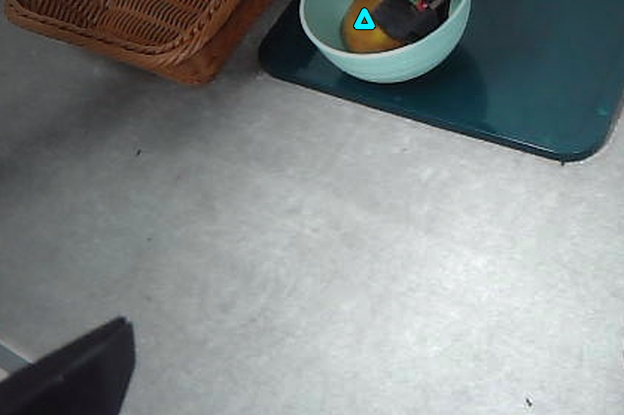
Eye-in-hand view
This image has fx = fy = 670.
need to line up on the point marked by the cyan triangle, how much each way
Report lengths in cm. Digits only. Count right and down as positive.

(-1.1, -0.7)

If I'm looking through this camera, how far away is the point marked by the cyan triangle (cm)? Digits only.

45.8

